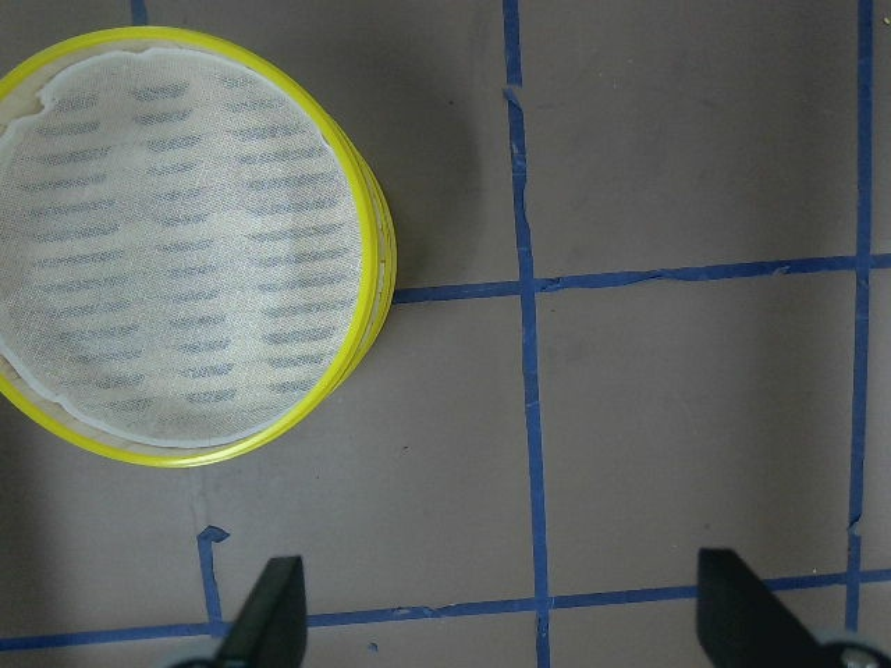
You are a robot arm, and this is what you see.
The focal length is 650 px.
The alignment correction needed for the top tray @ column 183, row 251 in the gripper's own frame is 15.9 centimeters left and 8.4 centimeters up.
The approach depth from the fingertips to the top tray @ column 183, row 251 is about 20.2 centimeters.
